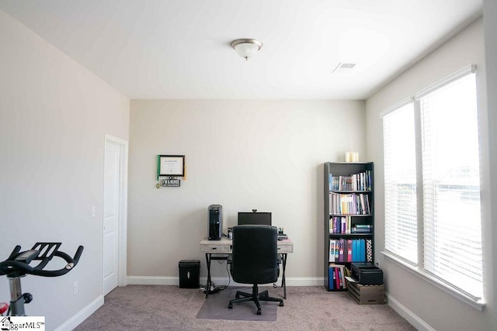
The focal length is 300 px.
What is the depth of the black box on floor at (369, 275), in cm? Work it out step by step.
Edges: (351, 273), (383, 273)
Physical size ~ 39.6 cm
Apparent size = 383 - 351 = 32 px
Distance from the camera = focal length * physical size / apparent size = 300 * 39.6 / 32 = 371.2 cm
